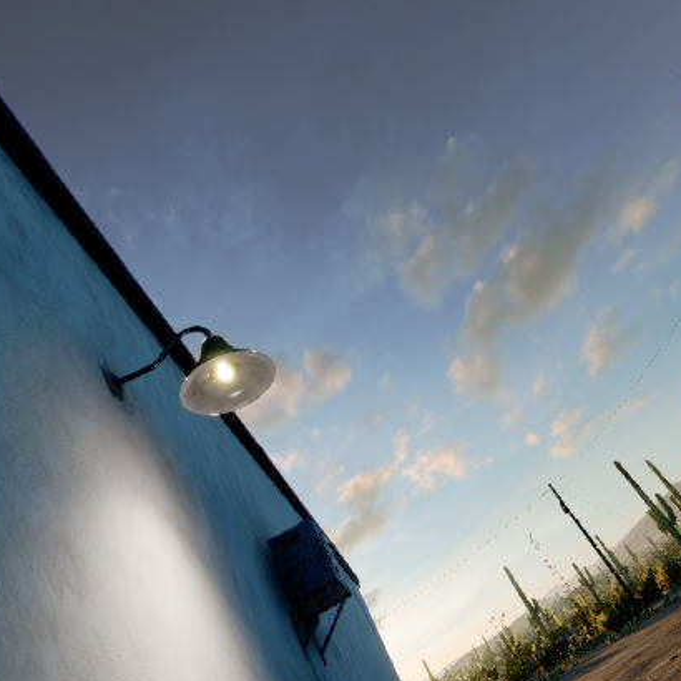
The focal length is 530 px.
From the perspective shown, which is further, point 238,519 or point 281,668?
point 238,519

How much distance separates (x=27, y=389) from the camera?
6.26 ft

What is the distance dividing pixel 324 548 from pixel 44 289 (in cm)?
289

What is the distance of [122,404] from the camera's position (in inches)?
109

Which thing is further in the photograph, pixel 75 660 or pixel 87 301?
pixel 87 301

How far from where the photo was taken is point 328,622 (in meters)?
5.74

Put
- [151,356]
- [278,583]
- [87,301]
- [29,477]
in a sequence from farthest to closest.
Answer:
[278,583]
[151,356]
[87,301]
[29,477]

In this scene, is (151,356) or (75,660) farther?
(151,356)

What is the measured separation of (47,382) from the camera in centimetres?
208

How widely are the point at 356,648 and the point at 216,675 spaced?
5484mm

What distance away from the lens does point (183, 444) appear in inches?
139

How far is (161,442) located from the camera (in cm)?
310

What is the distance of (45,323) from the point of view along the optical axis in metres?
2.35

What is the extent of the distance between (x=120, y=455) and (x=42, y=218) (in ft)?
4.69

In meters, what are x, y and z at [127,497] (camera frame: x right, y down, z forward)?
(-0.84, 0.63, 2.25)

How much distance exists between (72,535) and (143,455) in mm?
987

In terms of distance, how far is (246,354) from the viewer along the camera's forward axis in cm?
262

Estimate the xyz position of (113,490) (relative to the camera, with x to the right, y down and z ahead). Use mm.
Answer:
(-855, 581, 2164)

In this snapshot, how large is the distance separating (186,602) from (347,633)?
5358mm

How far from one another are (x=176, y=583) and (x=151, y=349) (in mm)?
2046

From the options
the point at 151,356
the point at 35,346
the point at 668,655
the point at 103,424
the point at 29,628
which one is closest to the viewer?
the point at 29,628

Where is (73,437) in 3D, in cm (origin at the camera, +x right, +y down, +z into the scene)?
(-95, 36, 206)

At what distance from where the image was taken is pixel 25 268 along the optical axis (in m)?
2.44
